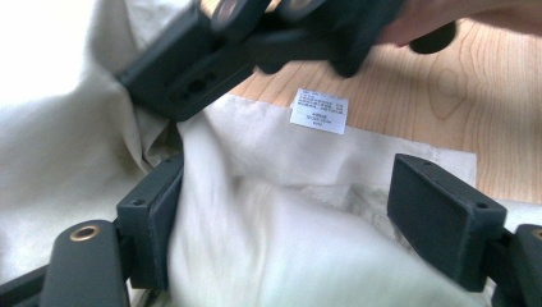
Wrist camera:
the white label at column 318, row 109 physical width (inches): 1
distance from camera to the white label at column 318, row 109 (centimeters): 15
